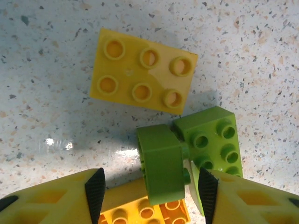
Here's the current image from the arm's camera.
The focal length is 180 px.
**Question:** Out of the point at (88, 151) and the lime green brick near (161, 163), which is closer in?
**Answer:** lime green brick near (161, 163)

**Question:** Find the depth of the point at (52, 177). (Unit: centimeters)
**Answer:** 11.2

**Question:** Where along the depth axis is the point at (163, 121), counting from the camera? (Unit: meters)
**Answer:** 0.115

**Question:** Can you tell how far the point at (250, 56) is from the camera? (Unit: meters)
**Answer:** 0.113

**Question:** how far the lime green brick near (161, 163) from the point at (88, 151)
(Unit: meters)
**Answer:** 0.050

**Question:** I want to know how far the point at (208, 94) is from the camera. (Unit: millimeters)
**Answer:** 115

